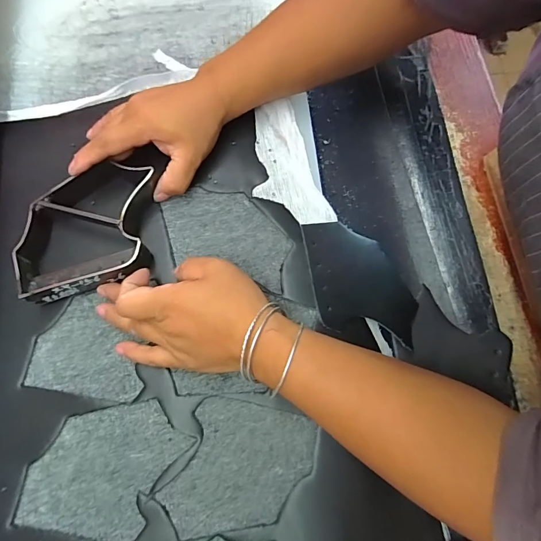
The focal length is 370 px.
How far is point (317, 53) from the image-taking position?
1.121 feet

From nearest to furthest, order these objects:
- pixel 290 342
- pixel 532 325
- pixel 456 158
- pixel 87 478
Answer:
pixel 290 342
pixel 87 478
pixel 532 325
pixel 456 158

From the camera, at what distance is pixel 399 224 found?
1.281 feet

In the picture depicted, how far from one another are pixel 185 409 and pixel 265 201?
0.205m

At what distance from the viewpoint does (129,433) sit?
0.311 metres

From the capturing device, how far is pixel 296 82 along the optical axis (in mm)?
359

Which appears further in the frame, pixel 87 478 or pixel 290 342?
pixel 87 478

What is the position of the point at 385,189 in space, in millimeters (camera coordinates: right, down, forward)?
(125, -88, 403)

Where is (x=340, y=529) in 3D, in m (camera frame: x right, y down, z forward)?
(0.055, 0.201, 0.287)

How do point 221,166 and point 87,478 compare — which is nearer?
point 87,478

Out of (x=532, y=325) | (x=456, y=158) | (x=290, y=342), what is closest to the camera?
(x=290, y=342)

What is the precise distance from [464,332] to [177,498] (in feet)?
0.944

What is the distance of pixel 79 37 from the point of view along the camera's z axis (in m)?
0.426

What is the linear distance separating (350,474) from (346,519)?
32 mm

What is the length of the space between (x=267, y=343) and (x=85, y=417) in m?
0.176

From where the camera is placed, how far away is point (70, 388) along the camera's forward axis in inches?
12.62

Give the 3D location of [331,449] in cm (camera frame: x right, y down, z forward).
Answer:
(5.1, 14.9, 30.9)

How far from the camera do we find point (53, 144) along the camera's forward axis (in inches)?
15.32

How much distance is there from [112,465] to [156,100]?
0.316 metres

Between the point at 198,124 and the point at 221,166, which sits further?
the point at 221,166

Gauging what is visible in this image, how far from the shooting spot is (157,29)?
42.8 cm

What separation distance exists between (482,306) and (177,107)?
13.12 inches

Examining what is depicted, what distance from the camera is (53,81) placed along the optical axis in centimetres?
41.0
